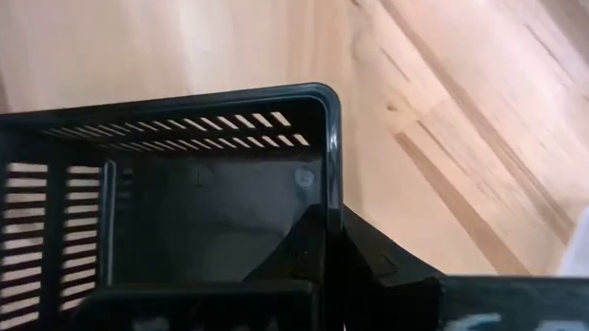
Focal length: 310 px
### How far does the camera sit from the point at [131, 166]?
18.1 cm

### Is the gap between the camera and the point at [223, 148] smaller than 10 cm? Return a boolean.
false

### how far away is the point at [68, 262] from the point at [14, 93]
10.1 cm

